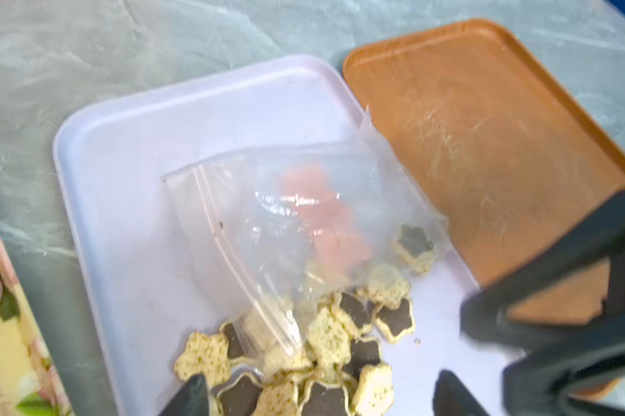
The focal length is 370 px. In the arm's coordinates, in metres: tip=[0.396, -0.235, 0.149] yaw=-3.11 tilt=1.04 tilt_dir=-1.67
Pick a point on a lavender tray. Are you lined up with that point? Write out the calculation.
Lavender tray: pixel (125, 211)
Going straight down, the gripper lands at: (278, 411)
Gap right in the image: about -0.103 m
Gap up in the image: about 0.106 m
Image right, in the arm's axes = (cos(yaw), sin(yaw)) = (cos(-3.11), sin(-3.11)) = (-1.000, -0.032)
Image up, in the arm's axes = (-sin(yaw), cos(yaw)) = (0.032, -1.000)
Move = gap right * image right + gap up * image up = -0.103 * (-1.000, -0.032) + 0.106 * (0.032, -1.000) = (0.106, -0.103) m
Goal = tip + move = (0.396, -0.235) + (0.106, -0.103) = (0.502, -0.338) m
Length of the move = sqrt(0.106^2 + (-0.103)^2) = 0.148 m
Lined up (within 0.02 m)? 0.148 >= 0.02, so no
